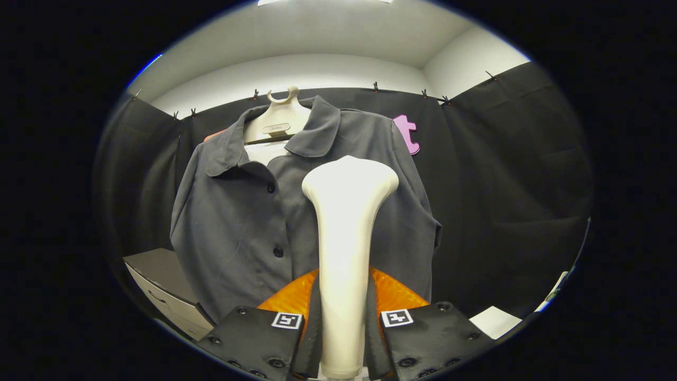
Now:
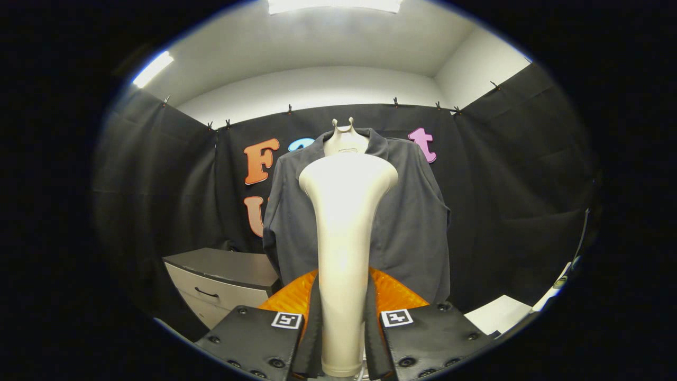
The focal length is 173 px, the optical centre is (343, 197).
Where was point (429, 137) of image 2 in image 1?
[412, 126]
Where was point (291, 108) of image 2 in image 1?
[257, 93]
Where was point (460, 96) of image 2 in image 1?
[450, 87]
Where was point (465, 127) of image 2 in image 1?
[454, 118]
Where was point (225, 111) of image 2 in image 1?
[195, 100]
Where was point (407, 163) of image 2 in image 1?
[371, 144]
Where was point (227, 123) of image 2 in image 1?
[192, 111]
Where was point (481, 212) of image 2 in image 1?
[469, 214]
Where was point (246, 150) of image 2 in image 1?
[207, 139]
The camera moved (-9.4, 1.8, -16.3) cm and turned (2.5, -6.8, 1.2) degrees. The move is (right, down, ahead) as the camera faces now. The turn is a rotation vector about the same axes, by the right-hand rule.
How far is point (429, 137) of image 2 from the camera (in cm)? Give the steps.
Same point in image 1: (412, 126)
Lens distortion: too large to triangulate
Depth ≈ 101.9 cm
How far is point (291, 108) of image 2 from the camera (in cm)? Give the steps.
Same point in image 1: (257, 93)
Lens distortion: too large to triangulate
Depth ≈ 118.5 cm
